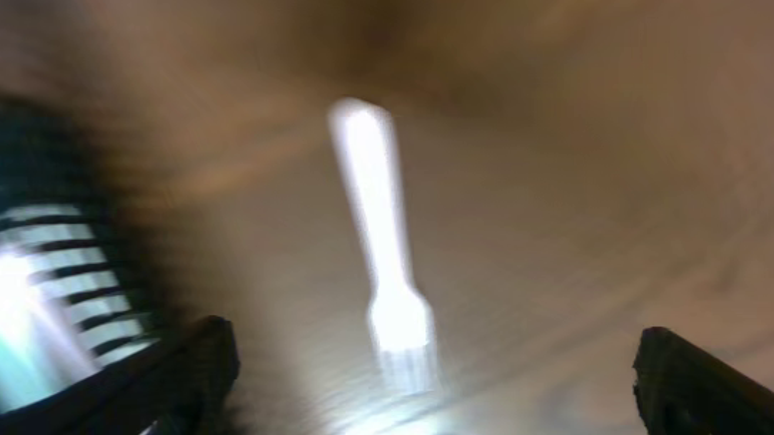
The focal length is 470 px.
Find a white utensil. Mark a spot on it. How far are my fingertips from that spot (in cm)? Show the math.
Where the fingertips would meet: pixel (431, 359), depth ≈ 9.5 cm
White utensil: pixel (400, 318), depth ≈ 25.8 cm
Ahead = object depth − fingertip depth = 25.8 − 9.5 = 16.3 cm
Right of the fingertips ≈ -1.8 cm
Down from the fingertips ≈ 3.7 cm
Straight-line distance = √(ahead² + right² + down²) = √(16.3² + (-1.8)² + 3.7²) = 16.8 cm
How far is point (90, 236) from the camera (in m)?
0.22
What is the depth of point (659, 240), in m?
0.27
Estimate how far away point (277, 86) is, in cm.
26.0
